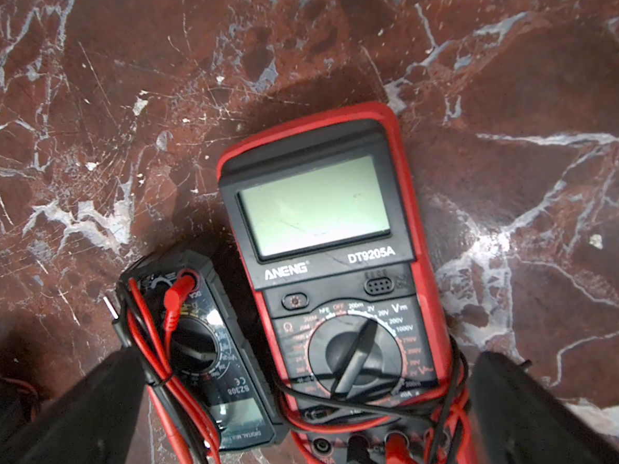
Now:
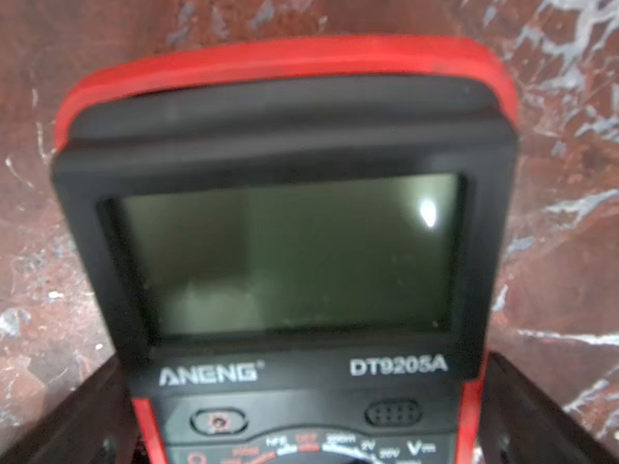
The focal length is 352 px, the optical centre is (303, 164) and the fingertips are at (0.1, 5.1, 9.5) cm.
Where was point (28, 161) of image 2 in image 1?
[177, 36]
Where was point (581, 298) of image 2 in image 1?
[521, 103]
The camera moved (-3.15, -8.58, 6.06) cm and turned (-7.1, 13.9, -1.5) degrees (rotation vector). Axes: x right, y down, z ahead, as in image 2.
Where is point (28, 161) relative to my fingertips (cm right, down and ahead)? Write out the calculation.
Same point in image 1: (177, 36)
Lens distortion: small, but non-square pixels can throw off triangulation
Estimated depth: about 9.4 cm
Right of the camera = (x - centre x) * depth / focal length = (28 - 303) * 9.4 / 352 = -7.3 cm
Down from the camera = (y - centre y) * depth / focal length = (161 - 164) * 9.4 / 352 = -0.1 cm
Offset = (right, down, depth) - fingertips = (-7.3, -0.1, 9.4) - (0.1, 5.1, 9.5) = (-7.4, -5.2, -0.1) cm
Would closing now pinch that exact spot? no
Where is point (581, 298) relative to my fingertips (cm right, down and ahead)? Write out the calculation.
Same point in image 1: (521, 103)
Lens distortion: small
Corrected for the turn = (521, 103) rotated by (7.1, -13.9, 1.5) degrees = (422, 70)
Shift in y = 70 - 298 = -228 px
Pixels from centre = 70 - 164 = -94 px
Depth = (focal length * move down - pixels from centre * move ahead) / shift = (352 * (-8.58) - (-94) * 6.06) / (-228) = (-3020.16 - (-569.64)) / (-228) = -2450.52 / (-228) = 10.7 cm
Right of the camera: about 8.5 cm
Down from the camera: about 3.8 cm
Offset = (right, down, depth) - fingertips = (8.5, 3.8, 10.7) - (0.1, 5.1, 9.5) = (8.4, -1.3, 1.2) cm
Would closing now pinch that exact spot? no
